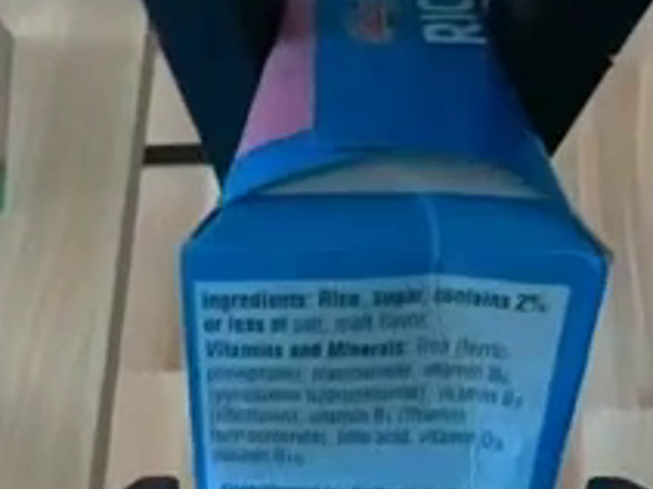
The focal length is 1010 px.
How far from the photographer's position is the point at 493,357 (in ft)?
0.335

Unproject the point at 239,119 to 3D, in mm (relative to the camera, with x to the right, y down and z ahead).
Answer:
(-10, -14, 120)

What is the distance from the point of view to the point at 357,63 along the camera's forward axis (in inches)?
4.24

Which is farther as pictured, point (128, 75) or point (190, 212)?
point (190, 212)

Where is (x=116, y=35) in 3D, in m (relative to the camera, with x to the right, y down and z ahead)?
(-0.076, -0.074, 0.367)

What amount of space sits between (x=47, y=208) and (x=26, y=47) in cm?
6.6

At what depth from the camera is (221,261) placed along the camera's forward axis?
96mm

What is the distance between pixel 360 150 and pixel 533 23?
2.7cm

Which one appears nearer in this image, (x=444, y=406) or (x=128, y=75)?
(x=444, y=406)

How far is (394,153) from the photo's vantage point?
95 mm

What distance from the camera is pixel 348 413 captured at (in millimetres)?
106

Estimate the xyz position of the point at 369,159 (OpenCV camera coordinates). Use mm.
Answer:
(4, -8, 95)

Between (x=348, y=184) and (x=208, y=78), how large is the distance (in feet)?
0.095

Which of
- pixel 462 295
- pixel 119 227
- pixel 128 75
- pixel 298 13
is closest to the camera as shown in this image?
pixel 462 295

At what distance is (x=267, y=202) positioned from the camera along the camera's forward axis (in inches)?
3.75

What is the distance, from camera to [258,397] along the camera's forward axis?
0.105m

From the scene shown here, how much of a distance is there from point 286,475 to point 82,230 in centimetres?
24.2

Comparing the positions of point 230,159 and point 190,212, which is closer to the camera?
point 230,159

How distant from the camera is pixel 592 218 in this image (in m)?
0.468

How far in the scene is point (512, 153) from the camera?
9.9 centimetres

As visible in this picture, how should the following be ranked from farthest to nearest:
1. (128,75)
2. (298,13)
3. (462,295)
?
(128,75) > (298,13) > (462,295)

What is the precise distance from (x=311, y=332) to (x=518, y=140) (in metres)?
0.028
